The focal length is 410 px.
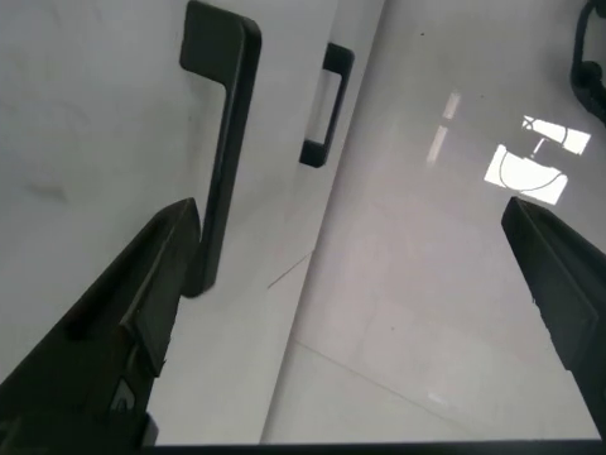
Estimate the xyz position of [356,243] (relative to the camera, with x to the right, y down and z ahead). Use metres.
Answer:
(0.078, 0.024, 0.601)

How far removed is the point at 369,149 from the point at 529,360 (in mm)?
352

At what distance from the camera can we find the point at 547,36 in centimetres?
44.3

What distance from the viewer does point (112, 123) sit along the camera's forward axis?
168 millimetres

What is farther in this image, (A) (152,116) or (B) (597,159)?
(B) (597,159)

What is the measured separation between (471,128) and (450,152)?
0.04 m

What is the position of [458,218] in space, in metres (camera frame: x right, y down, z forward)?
(0.202, -0.012, 0.529)

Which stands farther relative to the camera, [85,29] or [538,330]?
[538,330]

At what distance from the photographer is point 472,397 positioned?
0.58 meters

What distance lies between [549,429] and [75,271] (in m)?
0.62

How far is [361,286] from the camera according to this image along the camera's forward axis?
61.3 centimetres

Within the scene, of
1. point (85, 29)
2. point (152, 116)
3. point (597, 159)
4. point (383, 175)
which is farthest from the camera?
point (383, 175)

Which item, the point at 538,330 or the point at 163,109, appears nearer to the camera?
the point at 163,109

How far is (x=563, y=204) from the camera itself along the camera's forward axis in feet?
1.54

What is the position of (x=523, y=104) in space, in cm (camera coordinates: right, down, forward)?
(25.5, -14.2, 46.8)

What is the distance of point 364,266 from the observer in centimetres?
60.4

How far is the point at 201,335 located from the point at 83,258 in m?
0.14

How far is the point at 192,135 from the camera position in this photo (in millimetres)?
211

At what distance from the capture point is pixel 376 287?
1.977 ft

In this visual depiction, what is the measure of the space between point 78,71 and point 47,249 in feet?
0.22

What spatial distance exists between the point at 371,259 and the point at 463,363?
0.20 metres

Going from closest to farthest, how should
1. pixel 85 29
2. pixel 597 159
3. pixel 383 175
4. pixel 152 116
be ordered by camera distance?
pixel 85 29 < pixel 152 116 < pixel 597 159 < pixel 383 175

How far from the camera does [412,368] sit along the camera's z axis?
23.94 inches
